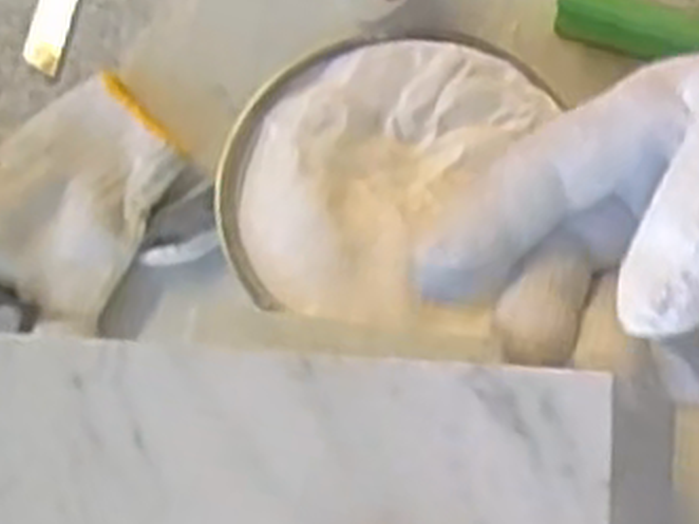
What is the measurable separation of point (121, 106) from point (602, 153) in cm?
28.8

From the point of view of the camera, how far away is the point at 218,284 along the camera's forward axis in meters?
0.522

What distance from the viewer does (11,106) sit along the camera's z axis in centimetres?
59.7

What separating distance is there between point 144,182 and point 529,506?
287 millimetres

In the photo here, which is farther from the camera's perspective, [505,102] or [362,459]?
[505,102]

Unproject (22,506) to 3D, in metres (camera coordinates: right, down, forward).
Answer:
(-0.073, 0.055, 0.300)

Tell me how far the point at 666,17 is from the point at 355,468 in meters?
0.324

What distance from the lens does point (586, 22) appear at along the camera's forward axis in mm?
559

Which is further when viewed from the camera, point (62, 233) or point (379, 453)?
point (62, 233)

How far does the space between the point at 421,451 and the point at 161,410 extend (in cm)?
6.2

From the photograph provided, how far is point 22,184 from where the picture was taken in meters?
0.547

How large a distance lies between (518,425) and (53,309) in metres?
0.265

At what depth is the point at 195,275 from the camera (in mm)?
530

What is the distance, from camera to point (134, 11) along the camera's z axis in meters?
0.615

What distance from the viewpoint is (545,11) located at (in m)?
0.587

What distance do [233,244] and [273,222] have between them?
0.059 feet

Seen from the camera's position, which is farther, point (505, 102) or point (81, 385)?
point (505, 102)

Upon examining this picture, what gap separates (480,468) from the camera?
30.3cm

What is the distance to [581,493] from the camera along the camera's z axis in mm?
301

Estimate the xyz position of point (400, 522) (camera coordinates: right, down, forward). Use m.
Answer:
(0.012, 0.061, 0.299)

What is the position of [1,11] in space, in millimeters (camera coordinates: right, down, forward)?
(-165, -120, 619)
